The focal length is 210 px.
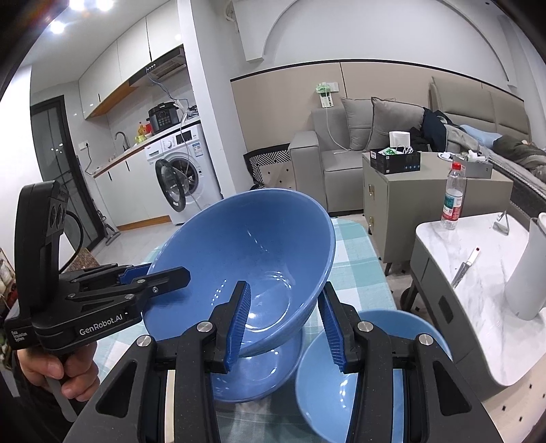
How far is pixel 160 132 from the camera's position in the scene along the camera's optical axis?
4.689ft

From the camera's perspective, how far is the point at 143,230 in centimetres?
201.6

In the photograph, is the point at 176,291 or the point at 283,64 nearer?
the point at 176,291

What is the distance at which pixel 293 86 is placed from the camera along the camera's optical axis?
153.2 cm

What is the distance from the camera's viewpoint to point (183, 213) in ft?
5.822

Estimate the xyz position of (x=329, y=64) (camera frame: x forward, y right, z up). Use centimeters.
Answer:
(135.8, 41.2, 152.6)

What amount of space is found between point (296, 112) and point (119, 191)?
6.868 feet

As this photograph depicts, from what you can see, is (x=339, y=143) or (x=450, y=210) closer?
(x=450, y=210)

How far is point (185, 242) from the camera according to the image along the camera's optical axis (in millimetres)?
195

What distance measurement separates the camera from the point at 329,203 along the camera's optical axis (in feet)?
4.469

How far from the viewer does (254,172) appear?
2044 millimetres

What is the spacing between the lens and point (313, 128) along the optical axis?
174.4cm

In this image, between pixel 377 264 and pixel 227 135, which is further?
pixel 227 135

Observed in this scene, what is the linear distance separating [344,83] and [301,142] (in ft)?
2.894

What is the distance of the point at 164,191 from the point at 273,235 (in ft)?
5.822

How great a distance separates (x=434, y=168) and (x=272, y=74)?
63.61 inches

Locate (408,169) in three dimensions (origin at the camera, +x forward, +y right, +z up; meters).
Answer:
(0.654, 0.473, 0.249)
